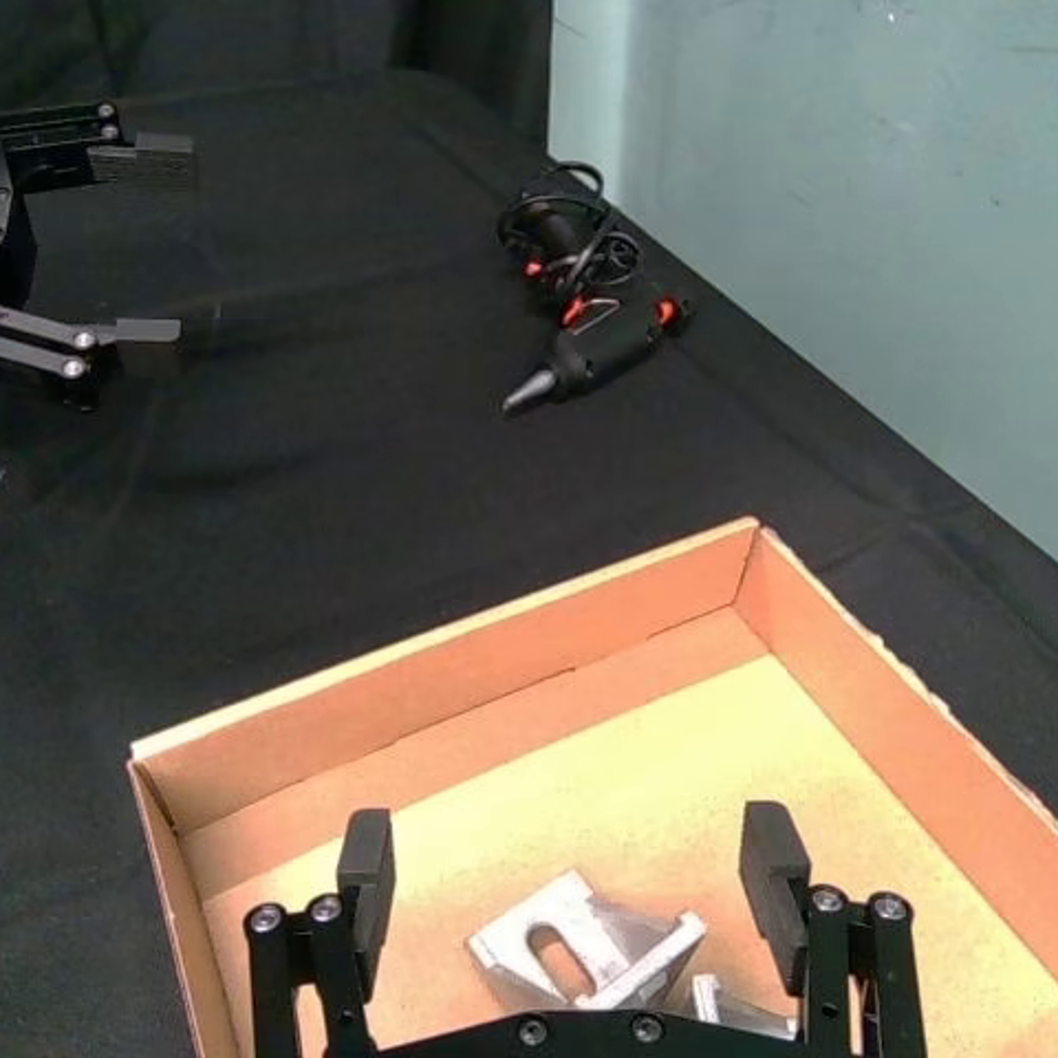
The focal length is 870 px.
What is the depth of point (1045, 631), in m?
0.309
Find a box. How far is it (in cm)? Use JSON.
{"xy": [589, 726], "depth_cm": 27.3}
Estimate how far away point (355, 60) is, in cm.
73.9
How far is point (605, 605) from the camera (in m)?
0.273
